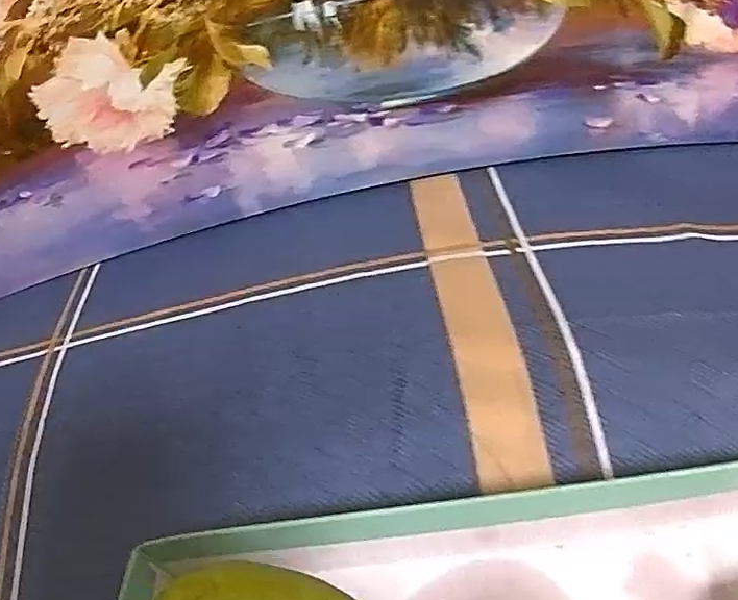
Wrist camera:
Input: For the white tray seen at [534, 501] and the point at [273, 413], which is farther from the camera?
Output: the point at [273, 413]
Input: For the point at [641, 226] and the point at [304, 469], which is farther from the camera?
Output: the point at [641, 226]
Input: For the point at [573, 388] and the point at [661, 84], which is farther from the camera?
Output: the point at [661, 84]
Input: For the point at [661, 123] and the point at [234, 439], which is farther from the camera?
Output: the point at [661, 123]
